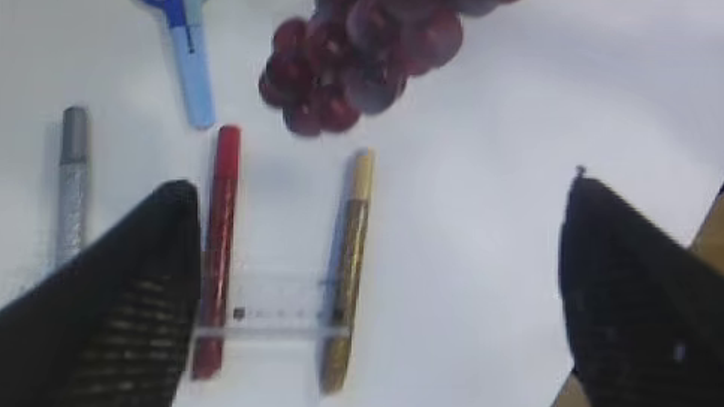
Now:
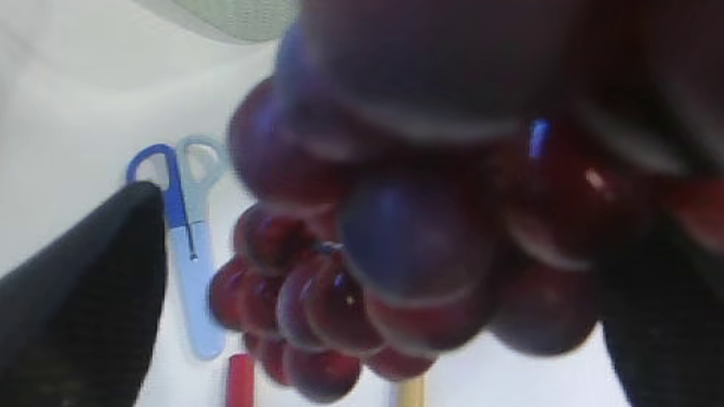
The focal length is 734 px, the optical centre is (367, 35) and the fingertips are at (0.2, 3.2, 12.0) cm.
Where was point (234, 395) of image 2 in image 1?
[222, 156]
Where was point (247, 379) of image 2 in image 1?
[234, 144]
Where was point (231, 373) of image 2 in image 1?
[220, 140]
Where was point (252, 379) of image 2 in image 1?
[238, 145]
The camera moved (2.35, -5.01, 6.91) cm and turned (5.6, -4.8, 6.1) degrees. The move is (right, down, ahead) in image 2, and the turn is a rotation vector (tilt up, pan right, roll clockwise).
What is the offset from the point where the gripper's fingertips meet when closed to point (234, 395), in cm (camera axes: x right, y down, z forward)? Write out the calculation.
Same point in image 1: (222, 156)
Lens distortion: small
Without the rotation = (222, 156) rotated by (-5.6, 4.8, -6.1) degrees = (300, 241)
Disparity in y = 241 - 395 = -154 px
Pixels from centre = 241 - 35 = 206 px
Depth = (focal length × move down - pixels from centre × move ahead) / disparity = (734 × (-5.01) - 206 × 6.91) / (-154) = (-3677.34 - 1423.46) / (-154) = -5100.8 / (-154) = 33.1 cm
Right of the camera = (x - centre x) × depth / focal length = (234 - 367) × 33.1 / 734 = -6.0 cm
Down from the camera = (y - centre y) × depth / focal length = (395 - 35) × 33.1 / 734 = 16.2 cm
From the fingertips = (right, down, depth) - fingertips = (-6.0, 16.2, 33.1) - (0.2, 3.2, 12.0) = (-6.2, 13.0, 21.1) cm
Would the fingertips close on that exact spot? no
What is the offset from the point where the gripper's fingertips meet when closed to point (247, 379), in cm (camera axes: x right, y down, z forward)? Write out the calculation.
Same point in image 1: (234, 144)
Lens distortion: small
Without the rotation = (234, 144) rotated by (-5.6, 4.8, -6.1) degrees = (311, 227)
Disparity in y = 227 - 379 = -152 px
Pixels from centre = 227 - 35 = 192 px
Depth = (focal length × move down - pixels from centre × move ahead) / disparity = (734 × (-5.01) - 192 × 6.91) / (-152) = (-3677.34 - 1326.72) / (-152) = -5004.06 / (-152) = 32.9 cm
Right of the camera ≈ -5.4 cm
Down from the camera ≈ 15.3 cm
From the fingertips = (right, down, depth) - fingertips = (-5.4, 15.3, 32.9) - (0.2, 3.2, 12.0) = (-5.6, 12.1, 20.9) cm
Would the fingertips close on that exact spot? no
